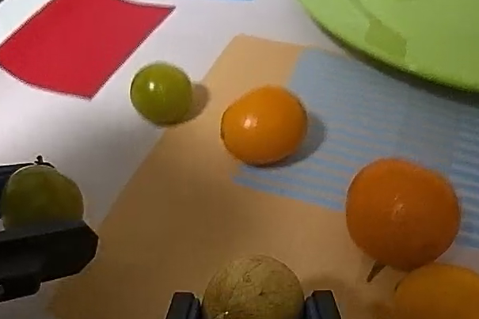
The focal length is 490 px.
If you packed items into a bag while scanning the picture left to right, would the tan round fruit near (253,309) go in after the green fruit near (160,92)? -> Yes
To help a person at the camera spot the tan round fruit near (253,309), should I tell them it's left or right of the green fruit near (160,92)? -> Right
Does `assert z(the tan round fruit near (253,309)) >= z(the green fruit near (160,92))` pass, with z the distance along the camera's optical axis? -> No
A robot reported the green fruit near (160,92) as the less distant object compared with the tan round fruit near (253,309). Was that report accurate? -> No
